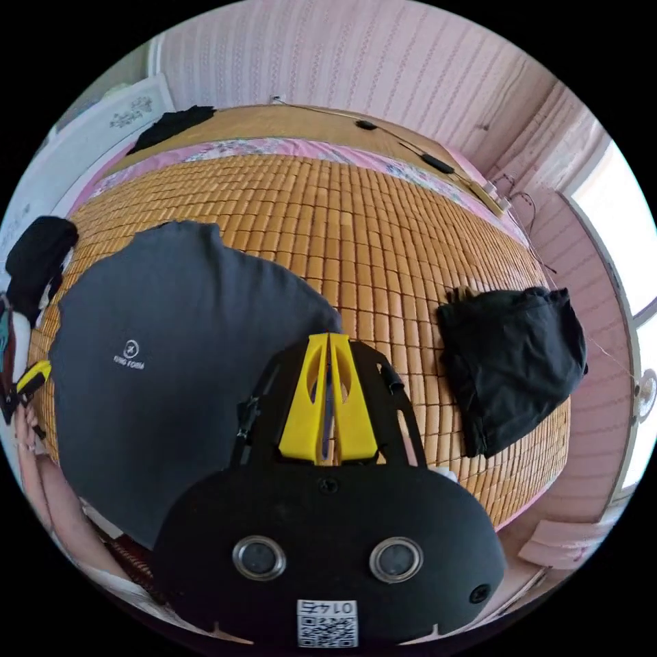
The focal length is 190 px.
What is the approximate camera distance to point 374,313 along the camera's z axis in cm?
25.2

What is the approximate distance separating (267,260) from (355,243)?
141 mm

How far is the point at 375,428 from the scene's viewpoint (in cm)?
6.4

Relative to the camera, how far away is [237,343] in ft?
0.679

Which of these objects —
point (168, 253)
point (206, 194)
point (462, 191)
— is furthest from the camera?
point (462, 191)

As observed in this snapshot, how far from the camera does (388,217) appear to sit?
1.073 ft

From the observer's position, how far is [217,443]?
0.169 metres

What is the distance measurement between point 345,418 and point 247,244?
0.925 feet

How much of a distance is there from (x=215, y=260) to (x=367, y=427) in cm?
27.7

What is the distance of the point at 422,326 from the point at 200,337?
11.73 inches

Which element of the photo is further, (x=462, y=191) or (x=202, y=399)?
(x=462, y=191)

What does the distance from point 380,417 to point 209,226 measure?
334mm

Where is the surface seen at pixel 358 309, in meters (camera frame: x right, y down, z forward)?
(0.040, -0.034, 0.248)

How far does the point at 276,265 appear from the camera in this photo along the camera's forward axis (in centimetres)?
24.3

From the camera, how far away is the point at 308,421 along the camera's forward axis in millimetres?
68

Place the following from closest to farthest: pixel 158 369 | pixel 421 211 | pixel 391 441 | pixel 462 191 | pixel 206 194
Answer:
pixel 391 441 < pixel 158 369 < pixel 206 194 < pixel 421 211 < pixel 462 191

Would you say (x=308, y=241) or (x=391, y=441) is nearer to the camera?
(x=391, y=441)

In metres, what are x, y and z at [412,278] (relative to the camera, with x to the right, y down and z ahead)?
(0.137, -0.092, 0.285)

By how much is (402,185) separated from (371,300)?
0.403 meters

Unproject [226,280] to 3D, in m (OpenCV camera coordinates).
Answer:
(-0.134, -0.072, 0.226)

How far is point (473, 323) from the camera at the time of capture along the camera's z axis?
233mm

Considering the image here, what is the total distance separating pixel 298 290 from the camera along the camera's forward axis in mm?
239
